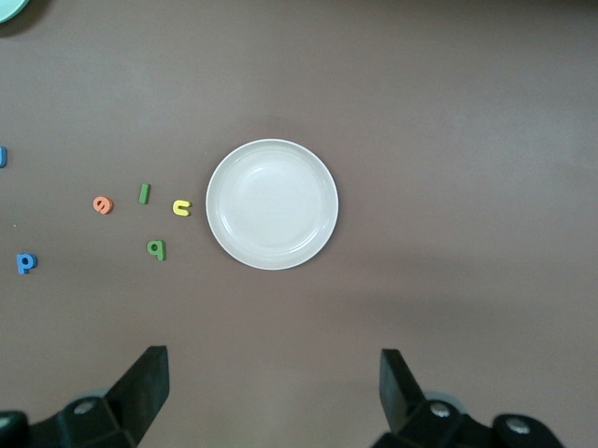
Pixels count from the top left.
To line the gripper up with the plate located at (273,196), it should move 29 mm to the left and 58 mm up.
Along where the gripper points, the separation between its tips and the plate located at (273,196) is 405 mm.
